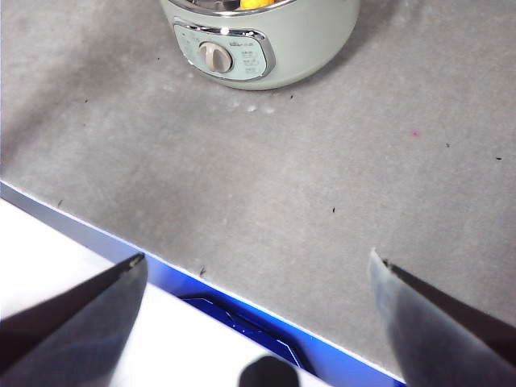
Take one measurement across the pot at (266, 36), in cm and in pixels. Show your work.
Actual span ≈ 19.8 cm
Edge pixels: (178, 45), (343, 45)
Span in the image = 343 − 178 = 165 px
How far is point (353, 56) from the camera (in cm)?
47.7
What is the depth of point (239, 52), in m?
0.390
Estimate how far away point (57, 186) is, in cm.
47.7
